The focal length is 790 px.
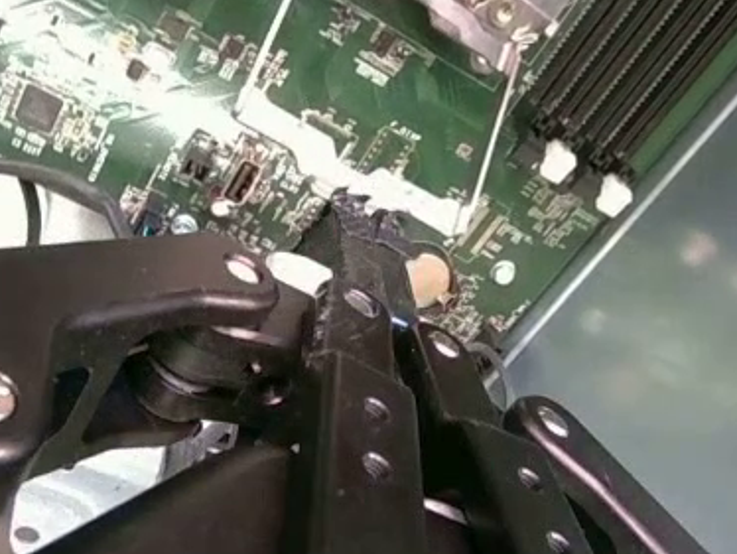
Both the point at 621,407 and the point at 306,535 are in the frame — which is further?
the point at 621,407

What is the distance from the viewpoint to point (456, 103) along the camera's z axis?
22.4 centimetres

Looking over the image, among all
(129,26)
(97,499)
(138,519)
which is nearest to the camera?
(138,519)

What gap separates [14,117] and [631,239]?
181mm

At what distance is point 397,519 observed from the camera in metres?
0.08

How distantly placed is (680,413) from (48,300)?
0.16 metres

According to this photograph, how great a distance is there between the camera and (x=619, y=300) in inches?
9.09

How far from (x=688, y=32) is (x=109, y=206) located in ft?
0.54

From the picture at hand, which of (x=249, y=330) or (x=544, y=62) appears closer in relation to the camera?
(x=249, y=330)

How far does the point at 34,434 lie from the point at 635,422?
6.63 inches

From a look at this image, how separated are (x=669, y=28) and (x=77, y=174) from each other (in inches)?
6.64

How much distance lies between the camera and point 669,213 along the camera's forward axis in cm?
22.9

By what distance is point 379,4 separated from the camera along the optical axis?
208 millimetres

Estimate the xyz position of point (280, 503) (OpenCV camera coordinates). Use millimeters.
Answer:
(-9, 23, 78)

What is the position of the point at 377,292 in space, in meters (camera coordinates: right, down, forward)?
(0.001, 0.003, 0.139)

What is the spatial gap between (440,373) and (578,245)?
5.59 inches

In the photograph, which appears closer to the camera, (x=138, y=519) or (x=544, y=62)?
(x=138, y=519)

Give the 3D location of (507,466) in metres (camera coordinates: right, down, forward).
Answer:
(0.017, 0.023, 0.098)

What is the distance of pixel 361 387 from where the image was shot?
0.10 metres

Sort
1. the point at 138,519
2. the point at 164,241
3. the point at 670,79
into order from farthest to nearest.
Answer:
the point at 670,79 → the point at 164,241 → the point at 138,519

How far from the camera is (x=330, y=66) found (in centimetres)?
21.5

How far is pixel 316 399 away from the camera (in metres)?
0.09

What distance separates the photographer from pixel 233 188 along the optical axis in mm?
218
